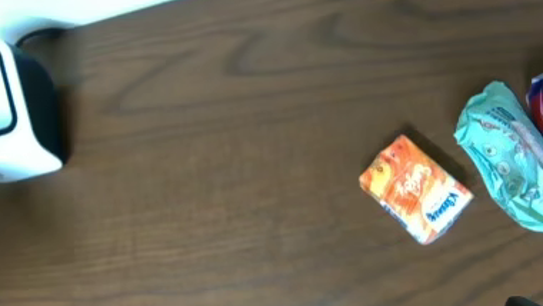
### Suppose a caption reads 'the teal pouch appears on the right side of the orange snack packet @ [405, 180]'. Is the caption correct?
yes

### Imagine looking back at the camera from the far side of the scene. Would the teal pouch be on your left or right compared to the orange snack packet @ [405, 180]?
left

